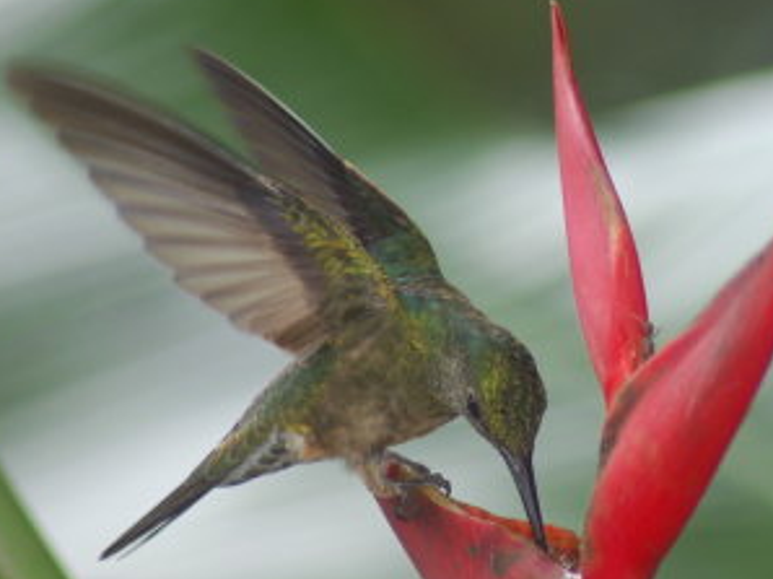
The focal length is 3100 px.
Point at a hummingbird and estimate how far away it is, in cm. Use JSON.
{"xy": [299, 289], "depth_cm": 52.4}
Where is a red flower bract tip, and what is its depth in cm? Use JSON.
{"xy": [691, 424], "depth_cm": 40.9}
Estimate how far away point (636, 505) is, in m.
0.42
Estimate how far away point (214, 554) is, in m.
0.65
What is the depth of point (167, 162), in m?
0.48
